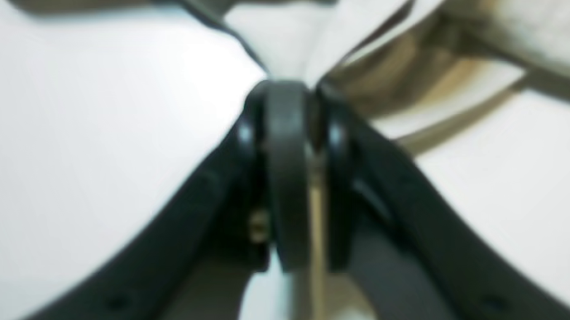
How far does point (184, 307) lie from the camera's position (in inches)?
2.51

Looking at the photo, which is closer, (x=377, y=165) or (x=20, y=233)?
(x=377, y=165)

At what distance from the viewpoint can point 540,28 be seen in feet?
0.357

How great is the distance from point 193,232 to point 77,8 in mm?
111

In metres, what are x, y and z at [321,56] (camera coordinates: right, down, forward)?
(0.009, -0.026, 0.111)

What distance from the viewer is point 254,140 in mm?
93

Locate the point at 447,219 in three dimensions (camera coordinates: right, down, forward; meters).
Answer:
(0.026, 0.009, 0.071)

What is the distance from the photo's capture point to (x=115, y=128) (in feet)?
0.456

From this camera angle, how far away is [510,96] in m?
0.123

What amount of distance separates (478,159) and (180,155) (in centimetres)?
8.4

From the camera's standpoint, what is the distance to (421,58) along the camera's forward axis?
0.411ft

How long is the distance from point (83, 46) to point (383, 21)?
0.095m

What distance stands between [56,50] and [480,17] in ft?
0.415

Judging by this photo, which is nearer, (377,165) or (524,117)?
(377,165)

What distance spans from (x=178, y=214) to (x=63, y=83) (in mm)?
92

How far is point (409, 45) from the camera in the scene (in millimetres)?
122

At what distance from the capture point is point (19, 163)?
141 millimetres

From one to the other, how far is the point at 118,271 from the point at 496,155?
0.100 metres

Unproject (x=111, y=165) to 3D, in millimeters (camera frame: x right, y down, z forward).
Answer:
(-51, 2, 137)

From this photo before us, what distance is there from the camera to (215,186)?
0.267ft
